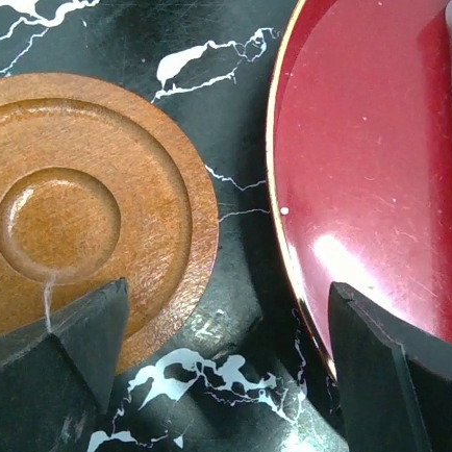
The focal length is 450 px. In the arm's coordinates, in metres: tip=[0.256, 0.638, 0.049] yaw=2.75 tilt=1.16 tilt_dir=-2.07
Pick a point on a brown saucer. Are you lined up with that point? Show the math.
Brown saucer: pixel (44, 185)
Going straight down, the gripper lands at: (213, 300)
Gap right in the image: about -0.062 m
Gap up in the image: about 0.037 m
Image right, in the arm's axes = (cos(yaw), sin(yaw)) = (cos(2.75), sin(2.75)) = (-0.924, 0.382)
Image up, in the arm's axes = (-sin(yaw), cos(yaw)) = (-0.382, -0.924)
Move = gap right * image right + gap up * image up = -0.062 * (-0.924, 0.382) + 0.037 * (-0.382, -0.924) = (0.043, -0.058) m
Goal = tip + move = (0.256, 0.638) + (0.043, -0.058) = (0.299, 0.580) m
Length of the move = sqrt(0.043^2 + (-0.058)^2) = 0.072 m
Lined up (within 0.02 m)? 0.072 >= 0.02, so no
